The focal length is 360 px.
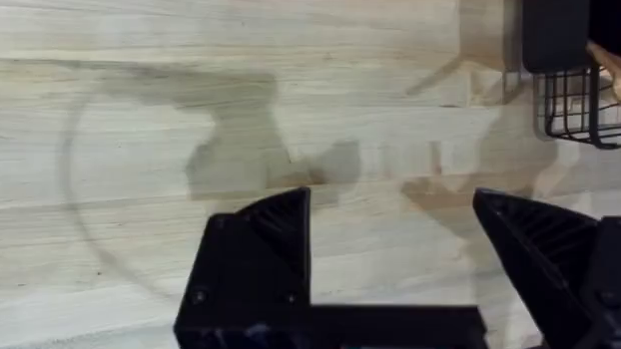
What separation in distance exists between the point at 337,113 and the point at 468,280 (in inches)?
12.20

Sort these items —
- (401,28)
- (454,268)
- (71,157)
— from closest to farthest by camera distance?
(71,157)
(401,28)
(454,268)

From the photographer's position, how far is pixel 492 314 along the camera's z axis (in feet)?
1.772

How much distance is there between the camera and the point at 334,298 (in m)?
0.460

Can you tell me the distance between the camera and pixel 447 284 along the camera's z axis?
51.0 centimetres

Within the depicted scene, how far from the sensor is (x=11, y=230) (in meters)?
0.347

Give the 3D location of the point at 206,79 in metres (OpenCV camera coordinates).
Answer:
(-0.111, -0.101, 0.388)

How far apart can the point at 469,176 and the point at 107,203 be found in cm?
44.9

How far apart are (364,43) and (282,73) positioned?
11.0 centimetres

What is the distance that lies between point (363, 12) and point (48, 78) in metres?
0.340

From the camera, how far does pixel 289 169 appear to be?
0.425 m

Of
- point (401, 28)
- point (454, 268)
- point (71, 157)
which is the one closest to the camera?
point (71, 157)

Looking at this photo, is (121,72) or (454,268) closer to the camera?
(121,72)

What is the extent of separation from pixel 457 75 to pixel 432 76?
38 millimetres

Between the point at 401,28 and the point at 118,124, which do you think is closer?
the point at 118,124

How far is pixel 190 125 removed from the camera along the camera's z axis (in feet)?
1.270

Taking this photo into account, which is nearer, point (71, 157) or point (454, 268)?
point (71, 157)

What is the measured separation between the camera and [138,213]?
380 millimetres

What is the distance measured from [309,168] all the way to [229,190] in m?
0.096

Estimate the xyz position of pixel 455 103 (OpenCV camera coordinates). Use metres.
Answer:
(0.193, -0.095, 0.485)

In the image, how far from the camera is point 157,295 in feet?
1.294

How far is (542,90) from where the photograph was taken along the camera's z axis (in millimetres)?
527

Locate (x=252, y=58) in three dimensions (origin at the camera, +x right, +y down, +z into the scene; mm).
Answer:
(-64, -127, 400)
